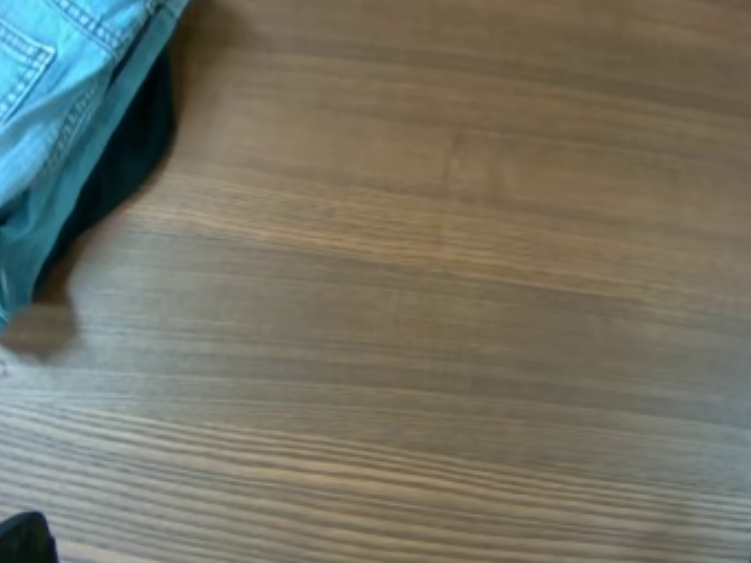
### Tell me the gap between the fingertips and the black garment at (140, 137). I need it in mm.
422 mm

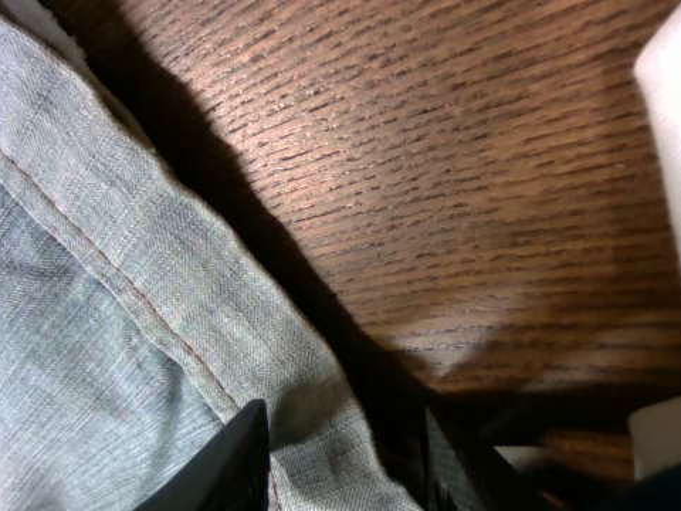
### Tell me the gap between the fingertips and the denim at (104, 325). I need it in mm.
70 mm

